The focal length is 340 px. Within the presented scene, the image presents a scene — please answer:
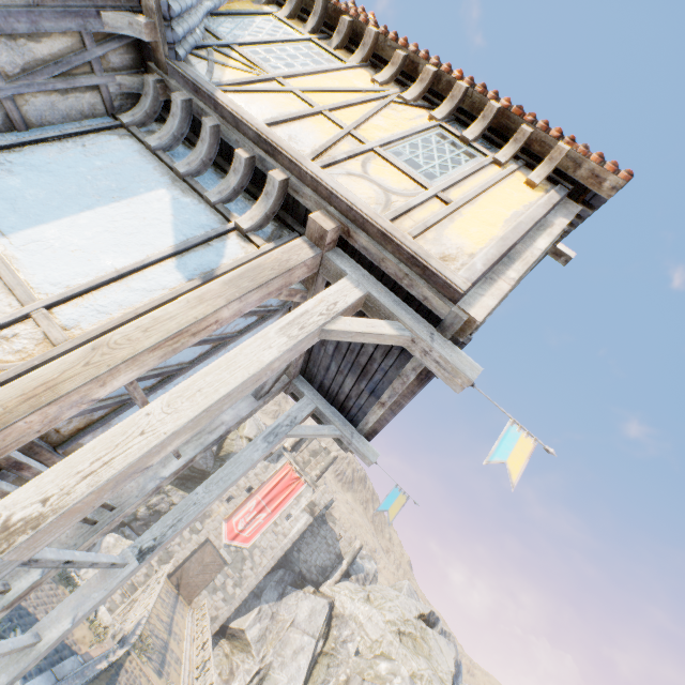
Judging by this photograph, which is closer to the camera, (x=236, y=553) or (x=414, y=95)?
(x=414, y=95)

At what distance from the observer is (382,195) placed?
333 centimetres

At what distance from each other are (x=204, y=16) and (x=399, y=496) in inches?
280

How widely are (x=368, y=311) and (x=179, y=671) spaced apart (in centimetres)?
2186

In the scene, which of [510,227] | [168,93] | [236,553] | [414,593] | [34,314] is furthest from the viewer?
[414,593]

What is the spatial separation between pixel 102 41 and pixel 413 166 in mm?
3449

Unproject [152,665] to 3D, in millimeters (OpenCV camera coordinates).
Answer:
(-7796, 13242, 14055)

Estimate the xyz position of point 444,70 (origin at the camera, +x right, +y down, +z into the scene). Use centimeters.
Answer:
(136, -362, 455)

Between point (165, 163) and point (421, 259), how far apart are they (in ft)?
9.71

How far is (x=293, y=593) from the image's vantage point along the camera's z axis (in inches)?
1281

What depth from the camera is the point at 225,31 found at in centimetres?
454

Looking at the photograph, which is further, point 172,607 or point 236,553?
point 236,553

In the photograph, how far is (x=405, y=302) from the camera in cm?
322

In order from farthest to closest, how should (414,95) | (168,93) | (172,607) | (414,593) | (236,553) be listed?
1. (414,593)
2. (236,553)
3. (172,607)
4. (414,95)
5. (168,93)

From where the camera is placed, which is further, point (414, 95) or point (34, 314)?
point (414, 95)

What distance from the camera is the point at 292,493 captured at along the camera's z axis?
34.6 meters

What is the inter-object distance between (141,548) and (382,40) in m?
7.32

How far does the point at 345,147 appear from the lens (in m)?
3.65

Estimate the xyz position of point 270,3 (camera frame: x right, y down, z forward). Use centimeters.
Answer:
(-116, -542, 548)

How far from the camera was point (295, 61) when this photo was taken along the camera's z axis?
456 cm

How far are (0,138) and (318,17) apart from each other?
14.7 ft

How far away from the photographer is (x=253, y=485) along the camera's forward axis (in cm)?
3369

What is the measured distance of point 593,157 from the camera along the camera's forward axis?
13.3 ft
